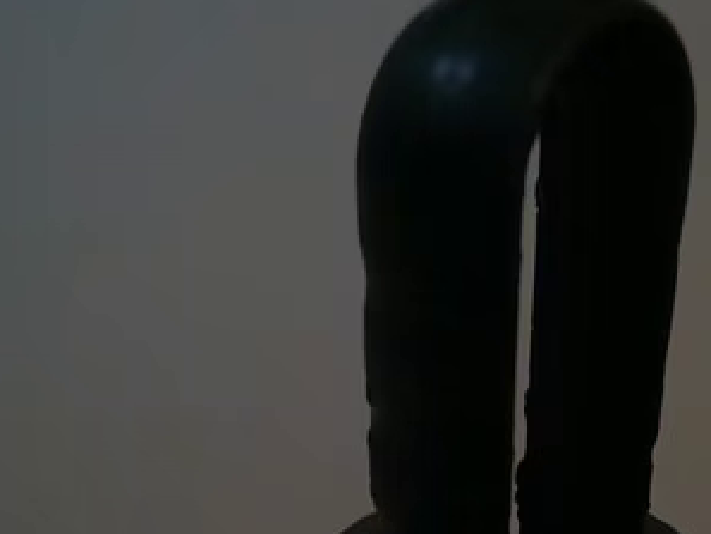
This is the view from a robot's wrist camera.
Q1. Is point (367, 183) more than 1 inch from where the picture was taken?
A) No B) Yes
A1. B

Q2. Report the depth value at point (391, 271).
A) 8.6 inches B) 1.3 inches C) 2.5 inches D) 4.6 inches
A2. C

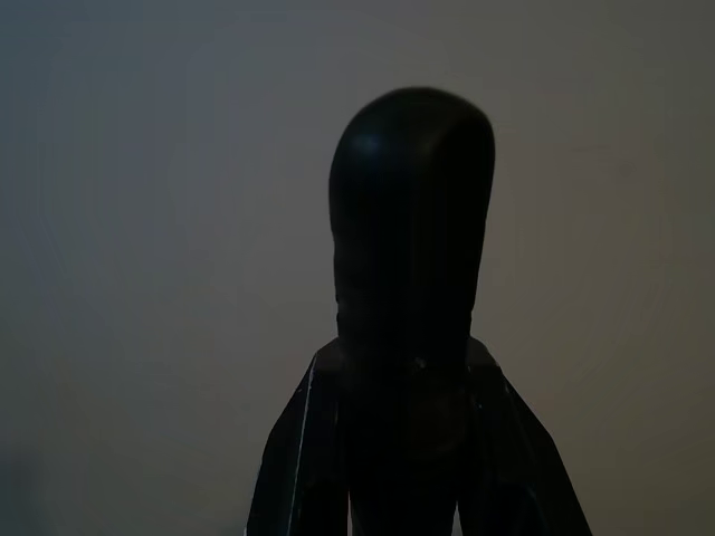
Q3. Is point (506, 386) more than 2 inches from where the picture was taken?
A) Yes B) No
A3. A

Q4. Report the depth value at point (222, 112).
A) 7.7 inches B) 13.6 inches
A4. B

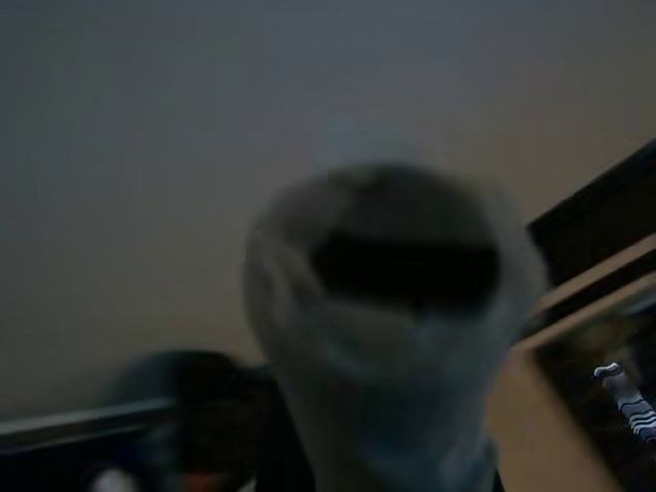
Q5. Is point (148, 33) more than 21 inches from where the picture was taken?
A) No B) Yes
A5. A

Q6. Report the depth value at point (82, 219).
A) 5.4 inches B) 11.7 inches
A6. B

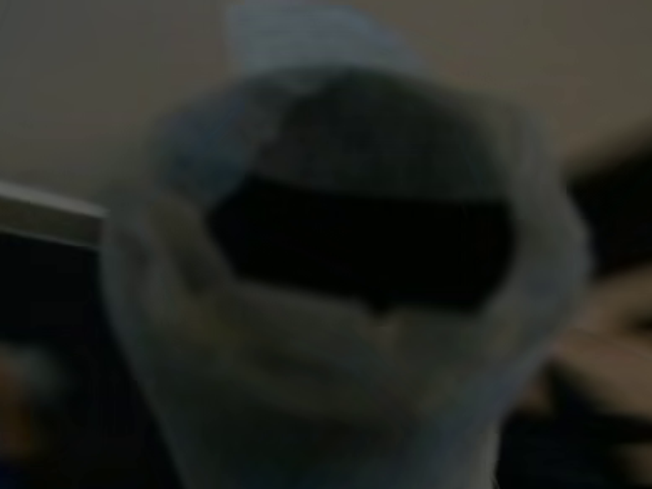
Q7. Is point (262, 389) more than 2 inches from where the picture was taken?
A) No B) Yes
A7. B

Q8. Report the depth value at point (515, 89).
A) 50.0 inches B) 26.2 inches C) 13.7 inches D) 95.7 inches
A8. B

